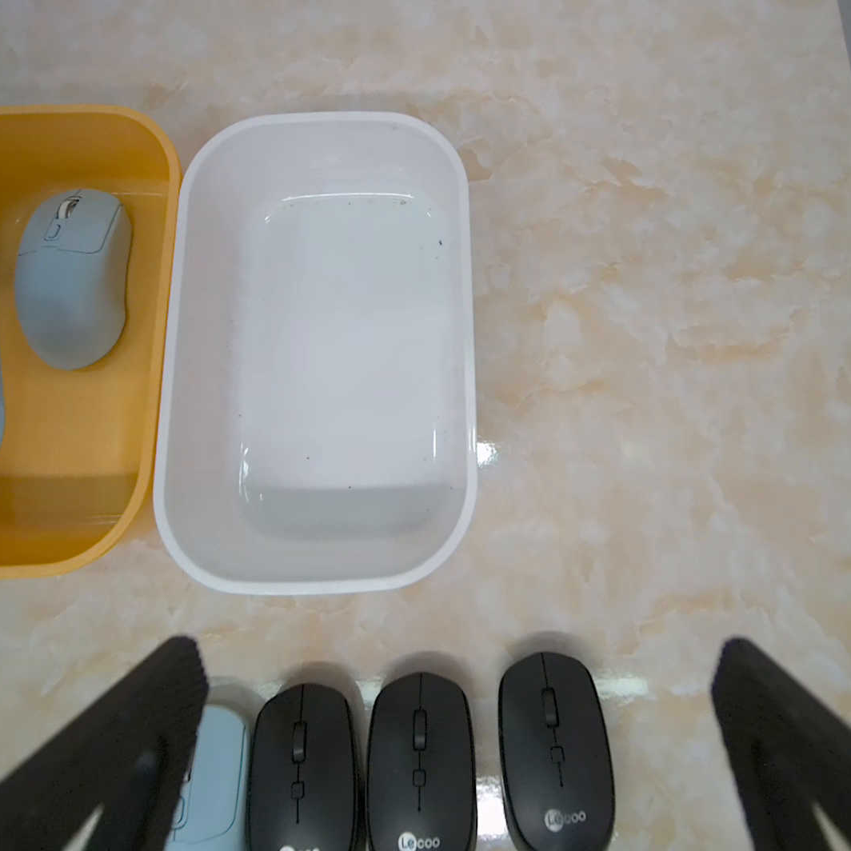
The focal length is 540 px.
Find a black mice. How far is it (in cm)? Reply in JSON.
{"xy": [420, 781], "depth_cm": 27.3}
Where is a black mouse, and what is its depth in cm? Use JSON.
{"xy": [302, 785], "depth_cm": 27.4}
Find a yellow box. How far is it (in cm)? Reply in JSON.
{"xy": [57, 498], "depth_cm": 33.0}
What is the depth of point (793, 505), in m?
0.330
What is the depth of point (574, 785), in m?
0.272
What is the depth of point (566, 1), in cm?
40.6
